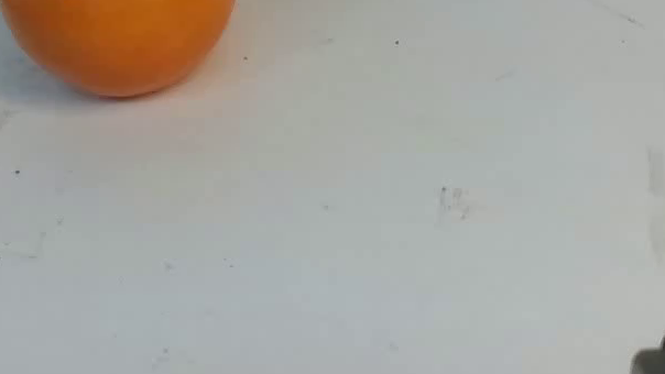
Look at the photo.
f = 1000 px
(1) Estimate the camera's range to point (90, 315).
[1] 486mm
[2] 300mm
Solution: 2
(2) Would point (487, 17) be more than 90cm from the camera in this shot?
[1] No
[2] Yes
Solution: 1
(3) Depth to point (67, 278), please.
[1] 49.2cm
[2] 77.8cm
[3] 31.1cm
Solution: 3
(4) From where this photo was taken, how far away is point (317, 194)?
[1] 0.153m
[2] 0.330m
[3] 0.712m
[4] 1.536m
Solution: 2
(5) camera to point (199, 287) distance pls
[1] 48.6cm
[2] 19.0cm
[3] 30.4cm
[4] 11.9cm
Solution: 3
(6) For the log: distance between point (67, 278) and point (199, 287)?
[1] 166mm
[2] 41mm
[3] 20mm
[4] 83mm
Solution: 2
